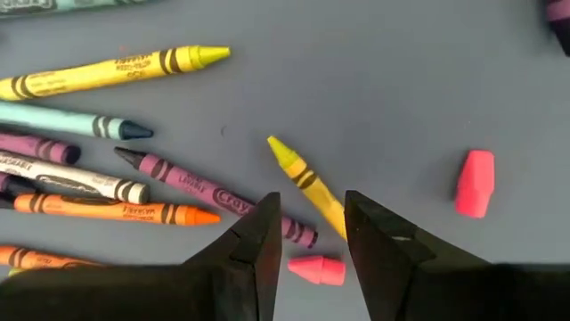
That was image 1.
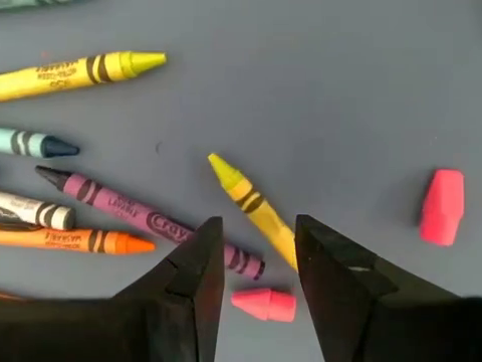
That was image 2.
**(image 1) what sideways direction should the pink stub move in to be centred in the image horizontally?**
Left

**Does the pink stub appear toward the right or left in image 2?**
Right

